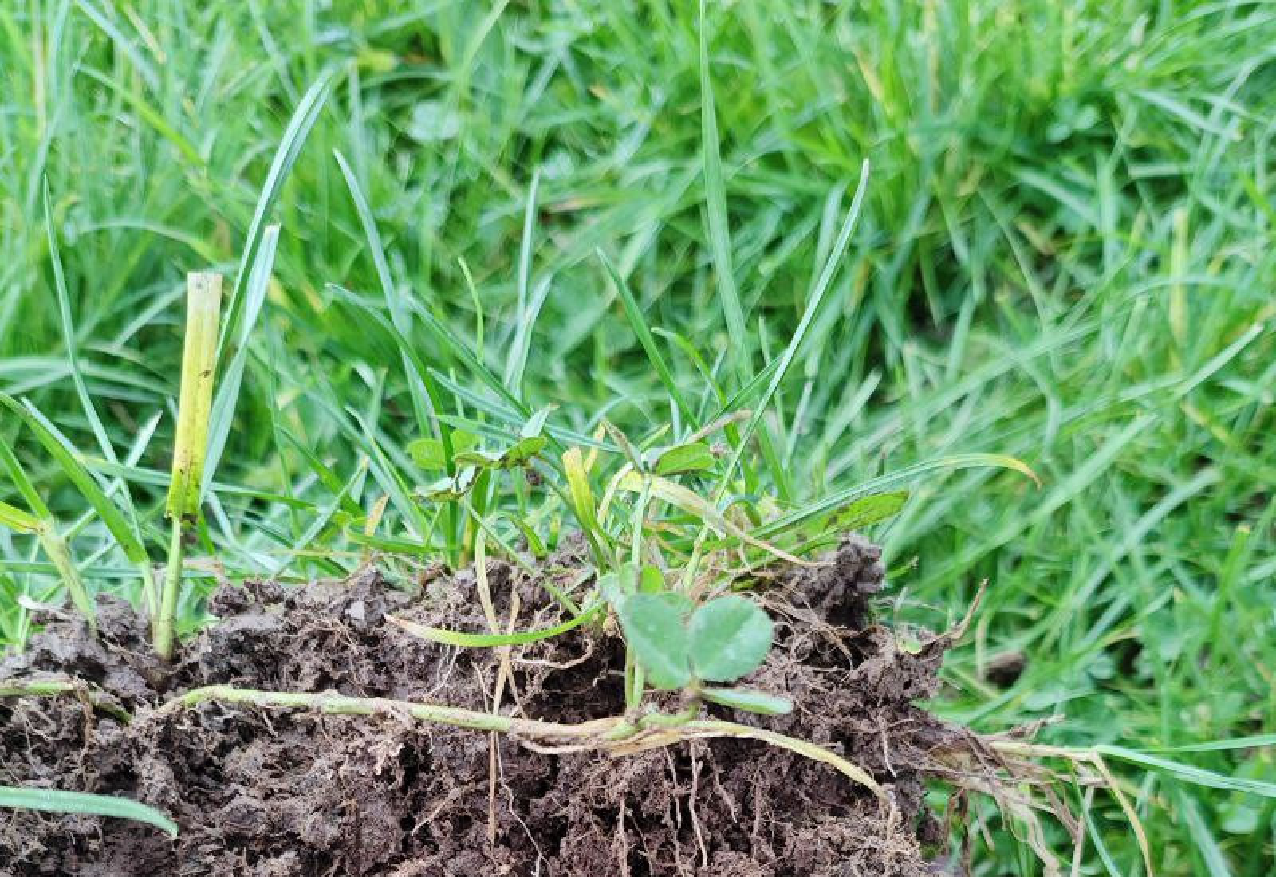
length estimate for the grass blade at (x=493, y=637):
3 centimetres
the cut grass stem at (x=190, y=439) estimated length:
6 centimetres
